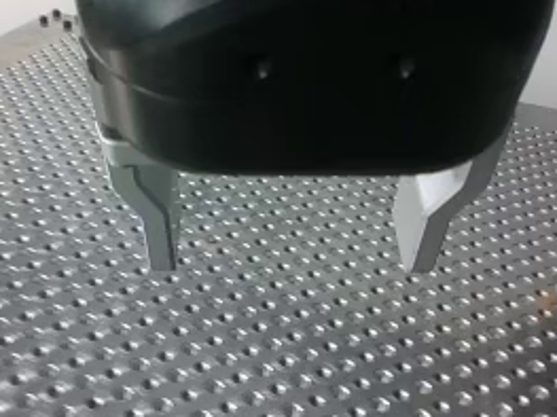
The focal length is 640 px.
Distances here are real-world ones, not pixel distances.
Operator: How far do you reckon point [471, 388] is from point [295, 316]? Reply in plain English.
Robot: Somewhere around 10.0 cm.
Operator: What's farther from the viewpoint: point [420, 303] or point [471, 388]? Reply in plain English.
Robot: The farther one is point [420, 303].
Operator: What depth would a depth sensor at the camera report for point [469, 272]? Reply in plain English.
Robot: 43.0 cm or so.
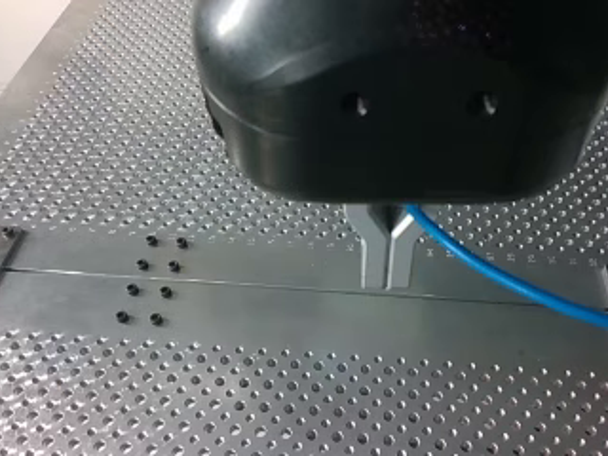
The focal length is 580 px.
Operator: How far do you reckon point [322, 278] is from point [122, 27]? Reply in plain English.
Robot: Somewhere around 54.0 cm.
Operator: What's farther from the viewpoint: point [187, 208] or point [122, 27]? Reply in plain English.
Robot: The farther one is point [122, 27].
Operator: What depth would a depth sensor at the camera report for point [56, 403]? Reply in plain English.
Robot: 47.7 cm or so.
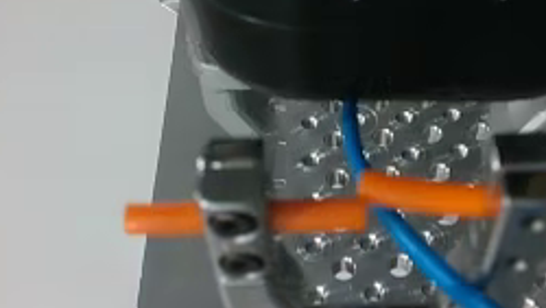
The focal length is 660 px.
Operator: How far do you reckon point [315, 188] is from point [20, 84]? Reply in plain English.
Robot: Somewhere around 16.1 cm.
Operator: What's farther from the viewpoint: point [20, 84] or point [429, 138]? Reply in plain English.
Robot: The farther one is point [20, 84].
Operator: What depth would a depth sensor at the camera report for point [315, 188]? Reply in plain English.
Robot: 25.9 cm or so.
